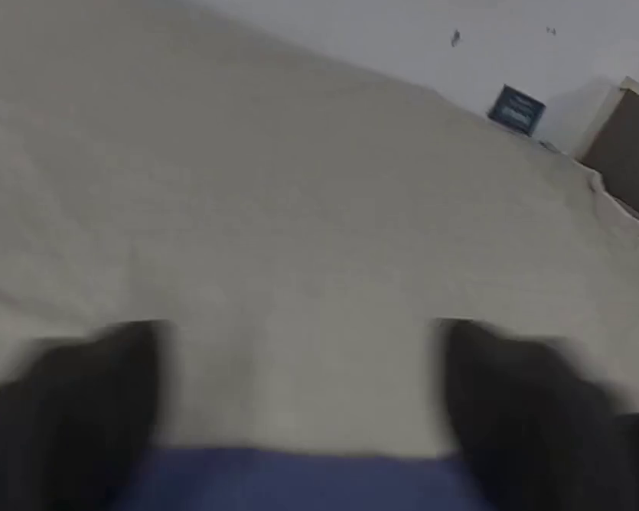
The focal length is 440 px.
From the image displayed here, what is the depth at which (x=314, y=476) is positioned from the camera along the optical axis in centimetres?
29.4

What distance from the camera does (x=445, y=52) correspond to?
3.596 feet

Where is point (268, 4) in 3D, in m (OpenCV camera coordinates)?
(-0.135, -0.651, 0.996)

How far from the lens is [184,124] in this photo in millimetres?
504

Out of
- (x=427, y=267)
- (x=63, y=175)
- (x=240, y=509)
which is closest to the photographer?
(x=240, y=509)

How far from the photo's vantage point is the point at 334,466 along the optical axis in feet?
1.00

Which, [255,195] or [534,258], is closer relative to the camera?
[255,195]

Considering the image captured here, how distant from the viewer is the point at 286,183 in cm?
51.3

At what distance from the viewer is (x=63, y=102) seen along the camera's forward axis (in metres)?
0.42

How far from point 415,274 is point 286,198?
0.17m

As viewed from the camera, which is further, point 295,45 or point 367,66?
point 367,66

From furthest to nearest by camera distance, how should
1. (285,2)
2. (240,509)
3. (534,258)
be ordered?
1. (285,2)
2. (534,258)
3. (240,509)

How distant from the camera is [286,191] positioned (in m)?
0.50

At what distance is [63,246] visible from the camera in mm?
318

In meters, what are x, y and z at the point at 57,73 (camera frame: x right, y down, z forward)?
(-0.337, -0.212, 0.450)

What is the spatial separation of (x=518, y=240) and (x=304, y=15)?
79.6cm

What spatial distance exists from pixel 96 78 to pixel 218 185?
0.771 ft

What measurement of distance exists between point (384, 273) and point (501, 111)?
1003 millimetres

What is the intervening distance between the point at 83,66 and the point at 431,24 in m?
0.93

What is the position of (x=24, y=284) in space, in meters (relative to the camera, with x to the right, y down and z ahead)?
(-0.217, 0.035, 0.281)

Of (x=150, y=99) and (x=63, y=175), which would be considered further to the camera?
(x=150, y=99)

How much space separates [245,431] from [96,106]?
390 mm

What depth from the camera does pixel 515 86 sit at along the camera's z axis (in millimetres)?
1167
